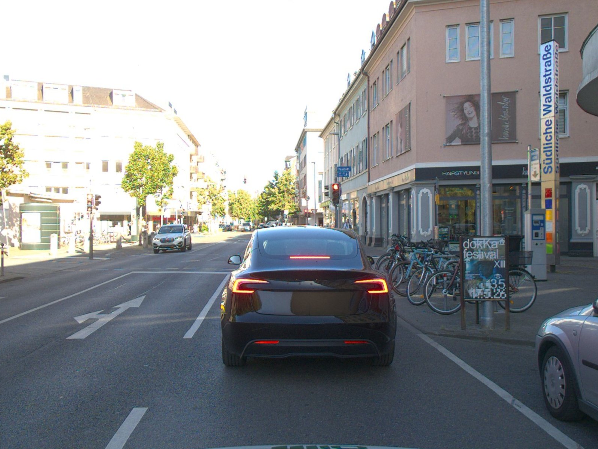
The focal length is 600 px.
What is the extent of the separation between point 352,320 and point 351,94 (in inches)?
1642

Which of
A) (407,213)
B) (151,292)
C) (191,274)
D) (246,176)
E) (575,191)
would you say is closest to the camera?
(151,292)

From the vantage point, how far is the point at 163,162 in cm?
5299

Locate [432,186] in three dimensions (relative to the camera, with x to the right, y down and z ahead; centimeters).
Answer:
(599, -165, 2730)

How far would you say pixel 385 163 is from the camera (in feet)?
114

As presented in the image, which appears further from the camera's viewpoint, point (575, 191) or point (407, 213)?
point (407, 213)

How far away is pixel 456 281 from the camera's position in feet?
33.4

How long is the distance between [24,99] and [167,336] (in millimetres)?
78775

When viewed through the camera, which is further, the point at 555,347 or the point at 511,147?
the point at 511,147

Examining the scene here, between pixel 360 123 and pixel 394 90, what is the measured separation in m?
11.1

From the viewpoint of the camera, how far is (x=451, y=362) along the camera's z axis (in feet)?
21.9

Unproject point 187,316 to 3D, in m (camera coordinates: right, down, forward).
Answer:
(-1.84, 1.44, 9.91)

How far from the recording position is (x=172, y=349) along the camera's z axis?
733 cm

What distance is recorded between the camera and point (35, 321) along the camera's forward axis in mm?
9829

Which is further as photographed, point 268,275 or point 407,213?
point 407,213

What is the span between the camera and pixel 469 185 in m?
27.1

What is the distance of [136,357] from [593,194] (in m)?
23.4

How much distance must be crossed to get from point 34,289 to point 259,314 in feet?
37.1

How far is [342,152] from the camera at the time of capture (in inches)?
2093

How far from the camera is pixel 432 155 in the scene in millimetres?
27315

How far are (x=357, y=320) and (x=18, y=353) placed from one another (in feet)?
13.9

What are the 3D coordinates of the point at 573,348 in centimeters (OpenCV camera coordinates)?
(210, 90, 465)

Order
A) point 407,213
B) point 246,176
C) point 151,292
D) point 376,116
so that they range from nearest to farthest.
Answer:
point 151,292 → point 407,213 → point 376,116 → point 246,176
